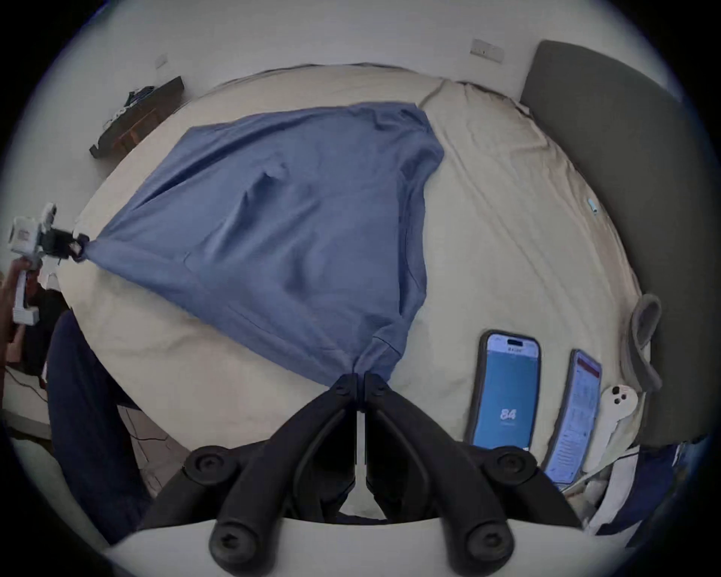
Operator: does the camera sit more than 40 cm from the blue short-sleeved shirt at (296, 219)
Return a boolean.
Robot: False
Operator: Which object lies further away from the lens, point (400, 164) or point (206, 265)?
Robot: Point (400, 164)
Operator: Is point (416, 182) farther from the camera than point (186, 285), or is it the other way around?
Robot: Point (416, 182)
